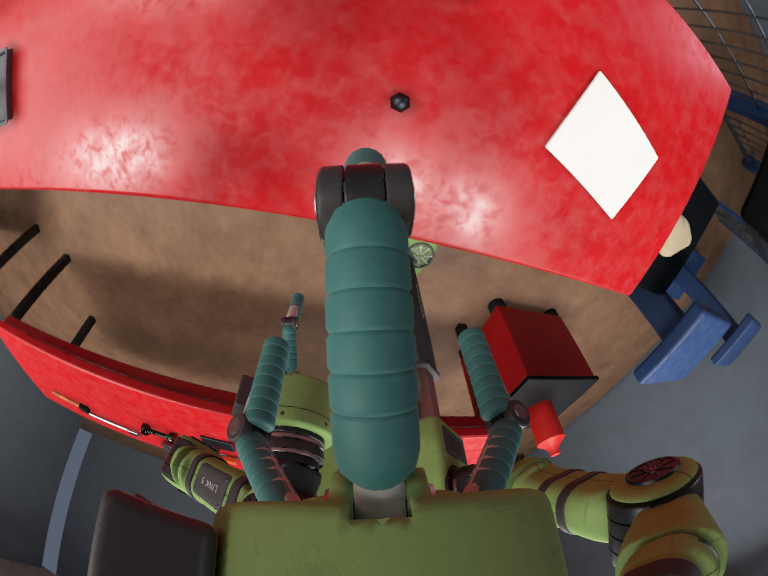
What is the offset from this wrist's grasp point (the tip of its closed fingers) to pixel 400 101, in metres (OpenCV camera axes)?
(0.031, -0.293, 0.275)

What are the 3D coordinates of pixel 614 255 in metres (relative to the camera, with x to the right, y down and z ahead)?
(0.614, -0.087, 0.640)

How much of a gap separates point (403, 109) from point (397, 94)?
2.7 cm

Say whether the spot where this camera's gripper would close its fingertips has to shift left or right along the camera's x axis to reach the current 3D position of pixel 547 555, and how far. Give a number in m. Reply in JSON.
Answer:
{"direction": "right", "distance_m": 0.033}

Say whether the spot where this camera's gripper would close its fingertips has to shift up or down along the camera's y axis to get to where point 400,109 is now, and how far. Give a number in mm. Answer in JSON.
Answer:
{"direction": "up", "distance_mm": 284}

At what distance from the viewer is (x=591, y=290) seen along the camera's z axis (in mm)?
1897

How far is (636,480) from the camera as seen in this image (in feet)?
0.466

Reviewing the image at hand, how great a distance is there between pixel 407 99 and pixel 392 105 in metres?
0.026

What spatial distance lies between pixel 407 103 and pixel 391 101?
2.6cm

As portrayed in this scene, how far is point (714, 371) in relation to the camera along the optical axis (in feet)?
5.424

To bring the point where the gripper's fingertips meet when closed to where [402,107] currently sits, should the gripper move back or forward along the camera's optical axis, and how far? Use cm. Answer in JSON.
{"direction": "forward", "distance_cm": 28.2}

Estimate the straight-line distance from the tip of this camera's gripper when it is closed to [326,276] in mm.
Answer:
87

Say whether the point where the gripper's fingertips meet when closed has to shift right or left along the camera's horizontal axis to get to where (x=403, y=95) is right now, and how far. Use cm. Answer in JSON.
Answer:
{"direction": "right", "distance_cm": 3.6}

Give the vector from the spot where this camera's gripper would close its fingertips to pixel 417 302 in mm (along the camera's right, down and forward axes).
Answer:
(122, 47, 916)

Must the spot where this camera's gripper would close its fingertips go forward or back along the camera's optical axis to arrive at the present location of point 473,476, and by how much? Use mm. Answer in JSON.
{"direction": "back", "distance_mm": 47}

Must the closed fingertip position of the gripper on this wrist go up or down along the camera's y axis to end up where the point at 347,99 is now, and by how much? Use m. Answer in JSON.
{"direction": "up", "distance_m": 0.307}

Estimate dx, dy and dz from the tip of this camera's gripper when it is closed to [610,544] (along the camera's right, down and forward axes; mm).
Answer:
(192, 208, 0)

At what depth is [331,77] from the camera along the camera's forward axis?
1.291 ft

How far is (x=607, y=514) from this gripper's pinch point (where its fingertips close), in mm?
265

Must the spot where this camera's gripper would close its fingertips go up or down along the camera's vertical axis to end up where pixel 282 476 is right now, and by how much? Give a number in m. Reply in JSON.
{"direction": "down", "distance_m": 0.062}
